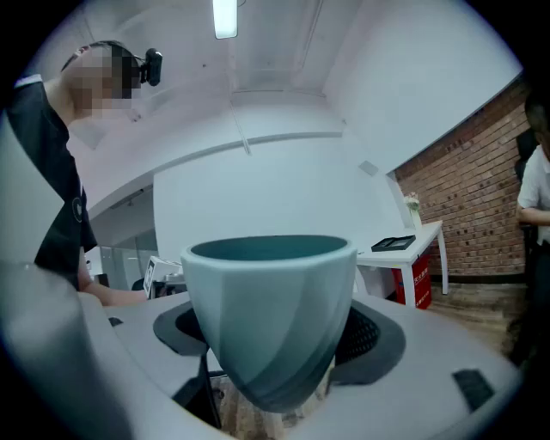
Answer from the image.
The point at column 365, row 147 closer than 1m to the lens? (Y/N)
N
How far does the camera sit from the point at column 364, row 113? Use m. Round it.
1.1m
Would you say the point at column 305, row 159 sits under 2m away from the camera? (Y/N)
Y
